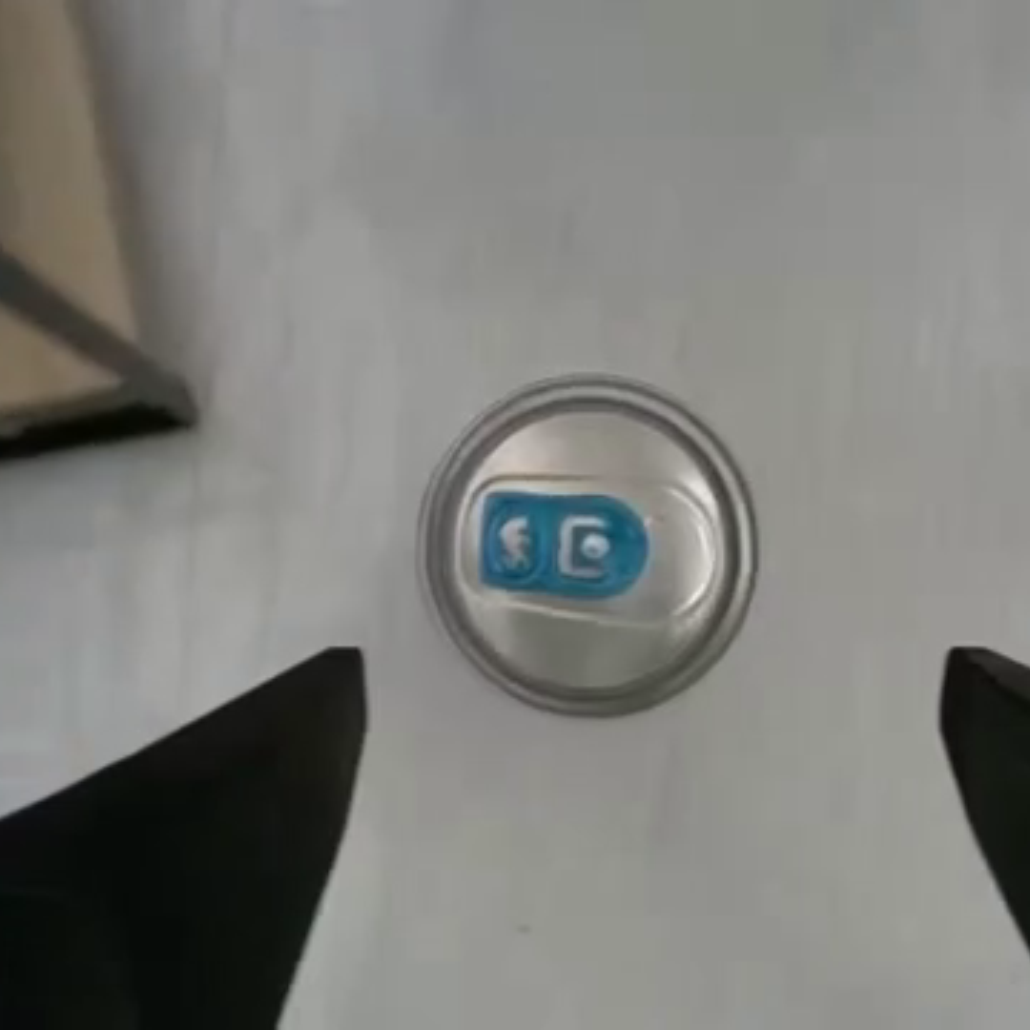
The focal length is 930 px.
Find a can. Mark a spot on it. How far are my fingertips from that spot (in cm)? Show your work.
Where the fingertips would meet: at (646, 685), depth ≈ 11.0 cm
Can: at (587, 519), depth ≈ 27.1 cm
Ahead = object depth − fingertip depth = 27.1 − 11.0 = 16.1 cm
Right of the fingertips ≈ -0.2 cm
Down from the fingertips ≈ -2.0 cm
Total distance = √(ahead² + right² + down²) = √(16.1² + (-0.2)² + (-2.0)²) = 16.2 cm
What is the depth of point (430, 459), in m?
0.27
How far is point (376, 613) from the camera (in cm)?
26.3
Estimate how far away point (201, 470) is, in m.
0.26
